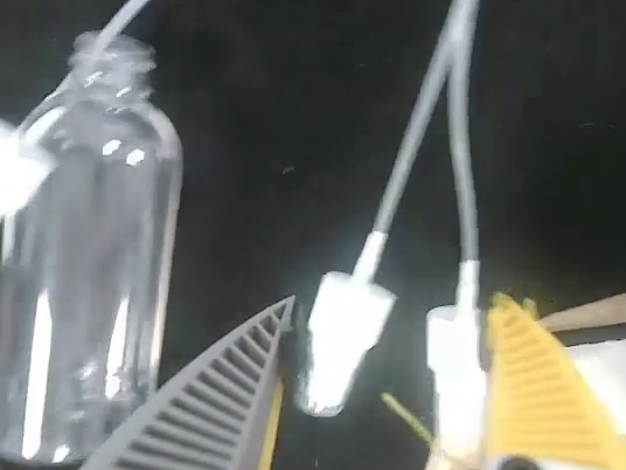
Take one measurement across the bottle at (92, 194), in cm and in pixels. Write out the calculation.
Actual size ≈ 14.7 cm
Edge pixels: (60, 463), (111, 44)
Apparent size = √((111 − 60)² + (463 − 44)²) = 422 px
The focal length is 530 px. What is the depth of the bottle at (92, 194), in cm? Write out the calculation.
Distance = focal length × actual size / apparent size = 530 × 14.7 / 422 = 18.5 cm
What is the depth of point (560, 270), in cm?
19.2
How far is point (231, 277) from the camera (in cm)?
18.8
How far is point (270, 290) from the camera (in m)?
0.189
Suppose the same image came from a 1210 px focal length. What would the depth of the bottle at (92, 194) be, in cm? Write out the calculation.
Distance = focal length × actual size / apparent size = 1210 × 14.7 / 422 = 42.1 cm
